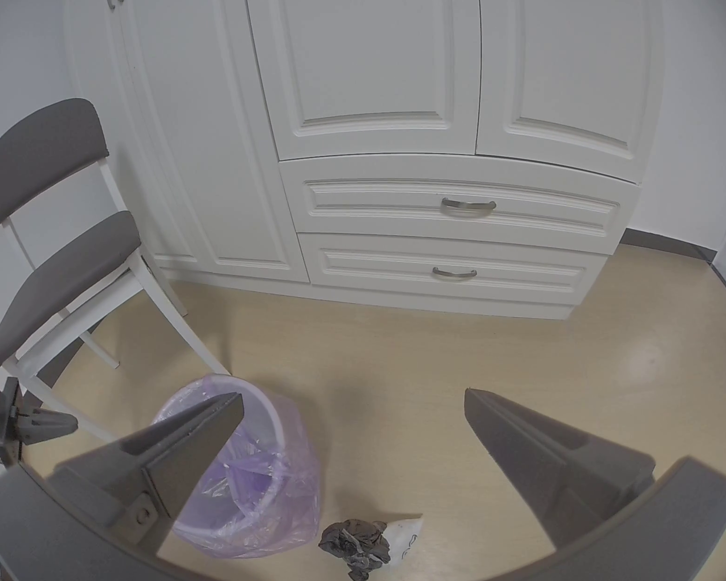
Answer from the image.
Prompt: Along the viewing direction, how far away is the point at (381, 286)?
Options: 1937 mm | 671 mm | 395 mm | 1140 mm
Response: 671 mm

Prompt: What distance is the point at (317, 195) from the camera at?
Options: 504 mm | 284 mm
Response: 504 mm

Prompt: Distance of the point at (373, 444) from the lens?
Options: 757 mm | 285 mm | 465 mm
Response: 465 mm

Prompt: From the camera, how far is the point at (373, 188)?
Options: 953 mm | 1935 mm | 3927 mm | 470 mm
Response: 470 mm

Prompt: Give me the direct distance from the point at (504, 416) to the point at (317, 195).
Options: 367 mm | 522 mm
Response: 522 mm

